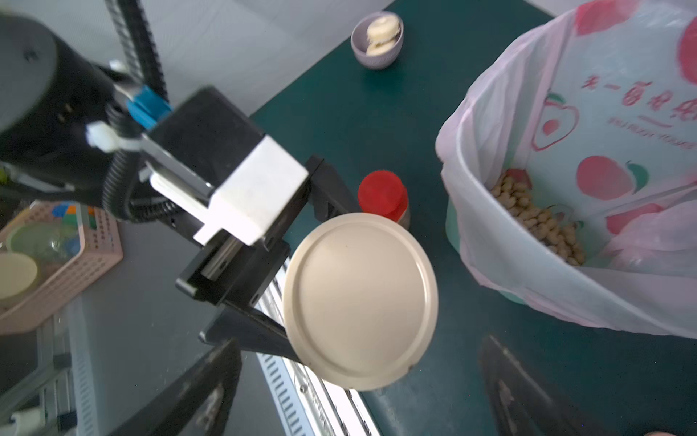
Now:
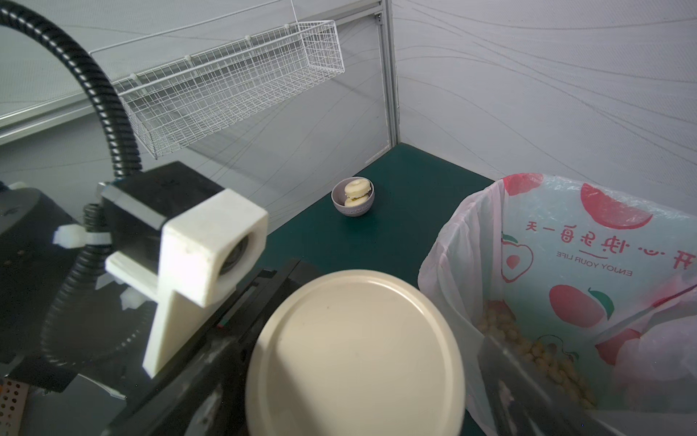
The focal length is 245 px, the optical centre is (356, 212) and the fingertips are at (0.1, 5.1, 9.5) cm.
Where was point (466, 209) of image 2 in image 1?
[513, 53]
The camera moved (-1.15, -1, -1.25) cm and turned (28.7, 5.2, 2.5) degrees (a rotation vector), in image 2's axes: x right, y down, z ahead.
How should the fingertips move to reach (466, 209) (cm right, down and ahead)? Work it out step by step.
Same point in image 1: (513, 53)
Lens distortion: small, but non-square pixels can throw off triangulation
Depth by eye ≈ 27.5 cm
Right of the camera = (x - centre x) · depth / focal length = (466 - 356) · 27.5 / 245 = 12.3 cm
Down from the camera = (y - centre y) · depth / focal length = (209 - 212) · 27.5 / 245 = -0.3 cm
From the fingertips = (right, down, depth) - fingertips = (12.3, -0.3, 27.5) - (0.1, 5.1, 9.5) = (12.2, -5.4, 18.0) cm
Between the fingers? no
